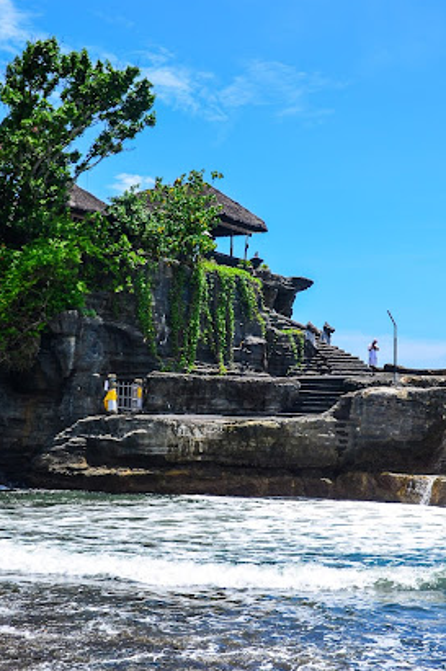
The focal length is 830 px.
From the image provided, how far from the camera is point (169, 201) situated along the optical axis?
30.0 meters

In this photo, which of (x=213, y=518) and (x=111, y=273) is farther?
(x=111, y=273)

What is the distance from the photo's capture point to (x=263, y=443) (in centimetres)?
2254

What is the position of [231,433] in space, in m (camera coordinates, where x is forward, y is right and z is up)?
(22.57, 0.22, -2.68)

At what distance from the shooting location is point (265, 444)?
22.5 m

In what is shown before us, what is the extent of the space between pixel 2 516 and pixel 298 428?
885 cm

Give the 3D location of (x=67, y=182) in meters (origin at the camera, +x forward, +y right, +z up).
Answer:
(26.84, -4.89, 4.82)

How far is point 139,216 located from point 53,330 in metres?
5.61

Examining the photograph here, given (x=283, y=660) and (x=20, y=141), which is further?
(x=20, y=141)

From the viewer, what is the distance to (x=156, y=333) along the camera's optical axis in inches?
1059

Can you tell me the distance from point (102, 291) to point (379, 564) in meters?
16.4

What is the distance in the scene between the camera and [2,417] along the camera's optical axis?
25098 millimetres

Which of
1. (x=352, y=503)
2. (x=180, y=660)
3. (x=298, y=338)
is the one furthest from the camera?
(x=298, y=338)

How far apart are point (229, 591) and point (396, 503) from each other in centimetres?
1361

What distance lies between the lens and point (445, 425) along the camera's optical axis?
22.9 meters

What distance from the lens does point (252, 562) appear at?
1132 cm

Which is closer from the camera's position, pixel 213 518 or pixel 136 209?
pixel 213 518

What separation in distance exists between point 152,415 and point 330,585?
13.9 meters

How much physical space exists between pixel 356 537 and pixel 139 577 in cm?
572

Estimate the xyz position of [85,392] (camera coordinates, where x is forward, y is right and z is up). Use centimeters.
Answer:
(2471, -407, -171)

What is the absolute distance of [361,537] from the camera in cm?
1467

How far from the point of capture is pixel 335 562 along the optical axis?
11.5 meters

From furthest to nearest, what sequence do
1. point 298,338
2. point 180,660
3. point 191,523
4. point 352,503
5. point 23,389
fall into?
1. point 298,338
2. point 23,389
3. point 352,503
4. point 191,523
5. point 180,660
